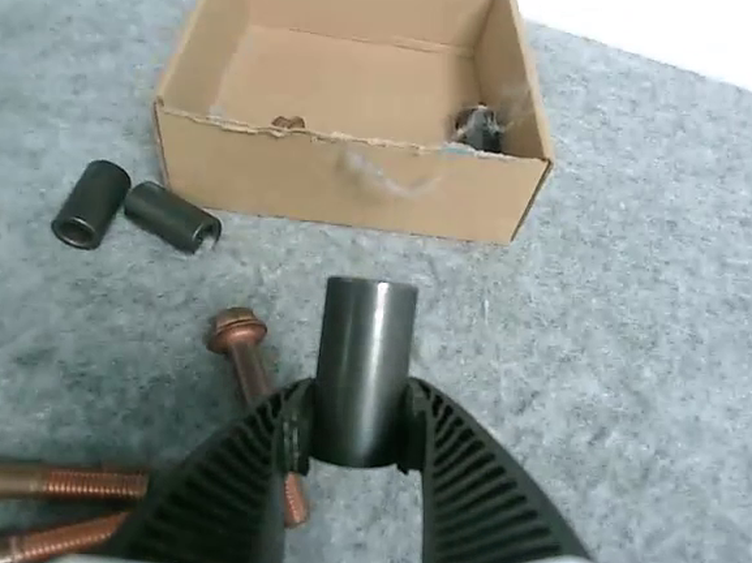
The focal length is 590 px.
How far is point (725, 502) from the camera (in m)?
0.206
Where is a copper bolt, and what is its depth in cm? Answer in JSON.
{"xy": [235, 334], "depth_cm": 20.2}
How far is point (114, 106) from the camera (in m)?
0.282
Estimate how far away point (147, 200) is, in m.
0.228
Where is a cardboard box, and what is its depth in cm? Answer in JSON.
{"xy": [377, 55], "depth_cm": 34.4}
